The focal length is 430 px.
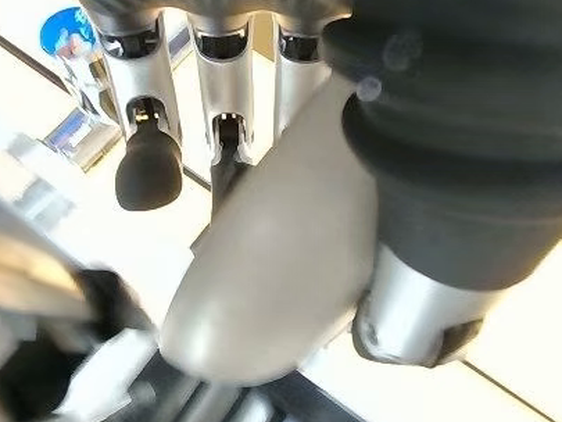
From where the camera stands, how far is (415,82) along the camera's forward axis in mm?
62

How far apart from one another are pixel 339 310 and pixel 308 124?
4.4 centimetres

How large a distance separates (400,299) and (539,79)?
4.9 cm

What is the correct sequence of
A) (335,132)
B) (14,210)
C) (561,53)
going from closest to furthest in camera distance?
1. (561,53)
2. (335,132)
3. (14,210)

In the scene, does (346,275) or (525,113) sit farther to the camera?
(346,275)

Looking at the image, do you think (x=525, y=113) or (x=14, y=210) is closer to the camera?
(x=525, y=113)

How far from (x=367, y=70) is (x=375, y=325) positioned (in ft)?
0.19

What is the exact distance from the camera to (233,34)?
12.1cm

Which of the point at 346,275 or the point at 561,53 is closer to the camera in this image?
the point at 561,53

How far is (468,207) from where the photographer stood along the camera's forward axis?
0.07 meters

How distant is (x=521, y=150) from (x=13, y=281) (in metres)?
0.22

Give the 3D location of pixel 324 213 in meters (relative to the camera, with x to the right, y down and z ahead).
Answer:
(0.009, 0.000, 0.090)

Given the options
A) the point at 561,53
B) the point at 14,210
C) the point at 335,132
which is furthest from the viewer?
the point at 14,210

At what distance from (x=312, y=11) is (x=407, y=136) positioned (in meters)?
0.05

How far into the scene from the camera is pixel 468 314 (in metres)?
0.09

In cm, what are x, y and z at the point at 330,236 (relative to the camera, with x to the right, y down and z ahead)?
(1.0, 0.5, 9.2)

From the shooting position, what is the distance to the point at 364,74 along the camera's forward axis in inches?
2.60

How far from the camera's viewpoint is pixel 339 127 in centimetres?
8.5

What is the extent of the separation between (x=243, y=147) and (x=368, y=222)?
2.89 inches

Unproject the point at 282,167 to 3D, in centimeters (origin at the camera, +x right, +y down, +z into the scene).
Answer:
(0.0, -0.9, 9.2)

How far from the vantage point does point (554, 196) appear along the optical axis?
66mm

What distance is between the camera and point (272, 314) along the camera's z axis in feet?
0.34

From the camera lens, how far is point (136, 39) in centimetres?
11.9
